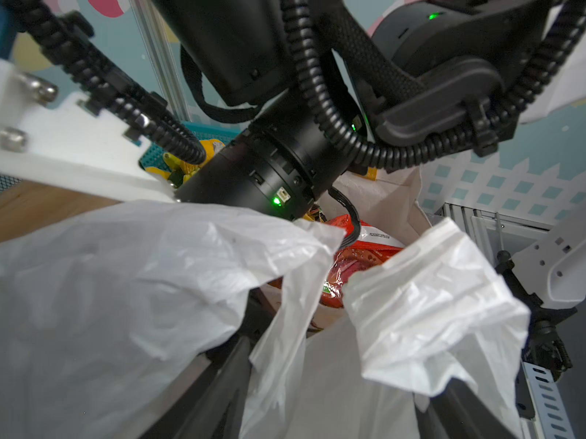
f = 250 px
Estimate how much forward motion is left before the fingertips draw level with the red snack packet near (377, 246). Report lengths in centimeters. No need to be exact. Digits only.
19

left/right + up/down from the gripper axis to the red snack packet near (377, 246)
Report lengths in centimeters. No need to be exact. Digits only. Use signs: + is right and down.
[6, 8]

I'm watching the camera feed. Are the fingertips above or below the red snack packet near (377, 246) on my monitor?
below

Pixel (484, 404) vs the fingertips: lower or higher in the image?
lower

